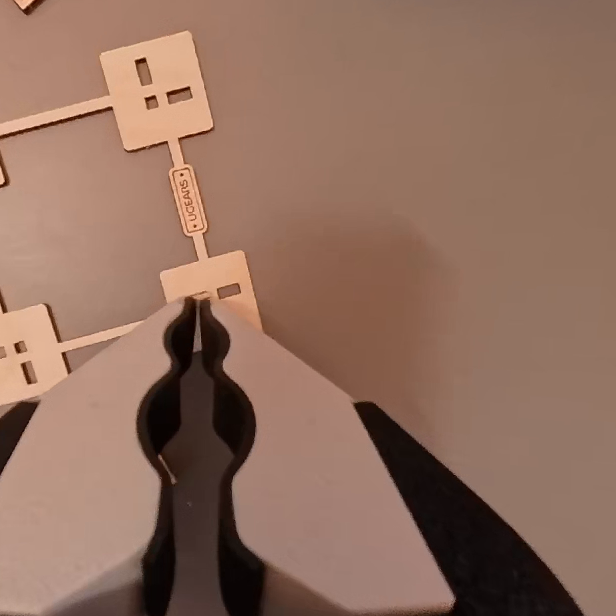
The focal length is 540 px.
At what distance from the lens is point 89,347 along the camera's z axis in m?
0.15

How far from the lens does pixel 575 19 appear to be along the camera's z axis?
18.1 centimetres

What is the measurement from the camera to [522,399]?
0.621ft

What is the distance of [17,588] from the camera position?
2.24 inches

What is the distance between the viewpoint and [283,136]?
160 mm

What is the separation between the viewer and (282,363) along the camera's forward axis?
0.11m
